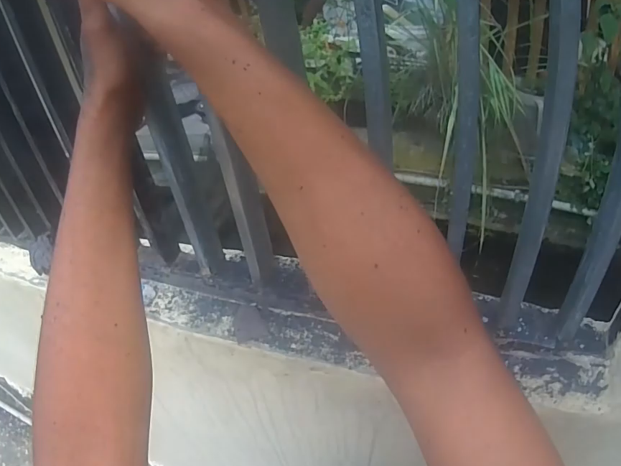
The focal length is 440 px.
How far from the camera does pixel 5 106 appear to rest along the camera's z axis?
416 mm

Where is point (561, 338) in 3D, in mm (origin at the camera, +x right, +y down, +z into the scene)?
(248, 92, 371)

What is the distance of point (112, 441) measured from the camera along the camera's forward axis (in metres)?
0.228

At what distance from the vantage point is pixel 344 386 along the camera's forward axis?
0.439 m

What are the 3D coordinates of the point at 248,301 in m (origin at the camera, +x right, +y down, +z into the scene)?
(-0.070, 0.077, 0.492)

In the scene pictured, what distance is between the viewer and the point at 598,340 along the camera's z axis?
0.377 meters

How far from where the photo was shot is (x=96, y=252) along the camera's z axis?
26.1 centimetres

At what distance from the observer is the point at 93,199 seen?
26.9cm

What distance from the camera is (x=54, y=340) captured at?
237 millimetres

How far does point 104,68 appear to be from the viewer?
0.896 feet

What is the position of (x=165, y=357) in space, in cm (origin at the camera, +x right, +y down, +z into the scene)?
(-18.8, 16.3, 54.1)

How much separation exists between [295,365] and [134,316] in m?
0.215

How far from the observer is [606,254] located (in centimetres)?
29.6
